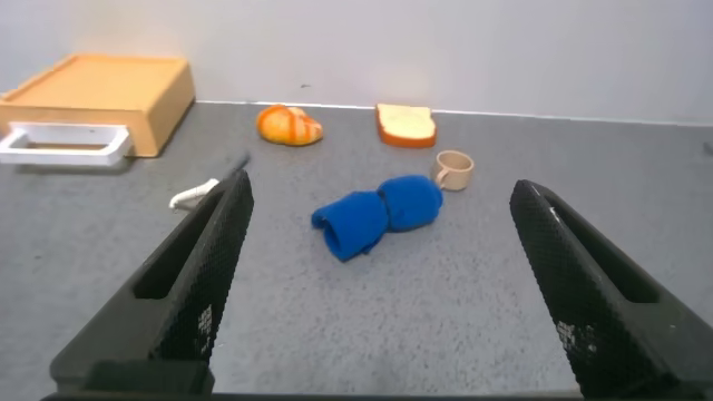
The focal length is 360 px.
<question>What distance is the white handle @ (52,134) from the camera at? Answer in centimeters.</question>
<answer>Estimated at 49.0 cm.</answer>
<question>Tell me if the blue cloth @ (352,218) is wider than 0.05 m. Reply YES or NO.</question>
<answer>YES</answer>
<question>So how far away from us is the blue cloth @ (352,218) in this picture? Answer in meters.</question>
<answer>It's roughly 0.393 m from the lens.</answer>
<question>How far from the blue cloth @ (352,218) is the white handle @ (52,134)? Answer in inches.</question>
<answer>About 17.2 in apart.</answer>
